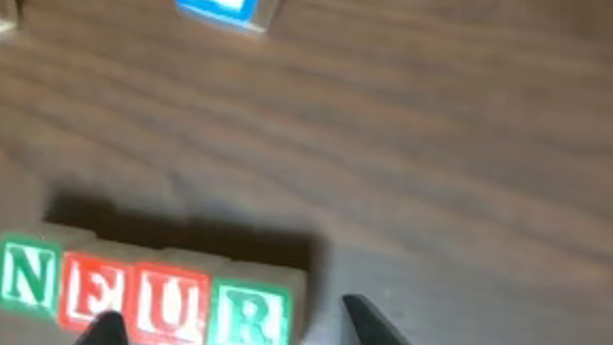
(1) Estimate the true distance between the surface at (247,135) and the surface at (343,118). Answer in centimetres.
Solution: ~3.9 centimeters.
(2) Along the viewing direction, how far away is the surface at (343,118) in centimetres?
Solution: ~26.9 centimeters.
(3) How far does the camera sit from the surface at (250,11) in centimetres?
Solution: ~24.2 centimeters.
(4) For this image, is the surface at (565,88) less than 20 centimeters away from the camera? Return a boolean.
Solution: False
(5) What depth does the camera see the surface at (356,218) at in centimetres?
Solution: ~27.1 centimeters.
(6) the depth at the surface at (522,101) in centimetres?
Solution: ~25.8 centimeters.
